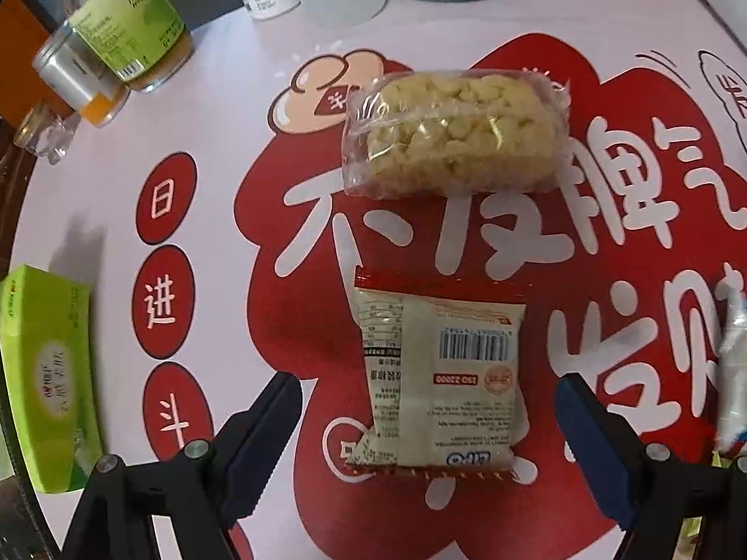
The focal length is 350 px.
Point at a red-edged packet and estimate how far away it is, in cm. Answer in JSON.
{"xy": [440, 350], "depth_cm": 12.7}
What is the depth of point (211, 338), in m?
0.15
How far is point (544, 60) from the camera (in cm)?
18.3
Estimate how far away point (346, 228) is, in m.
0.16
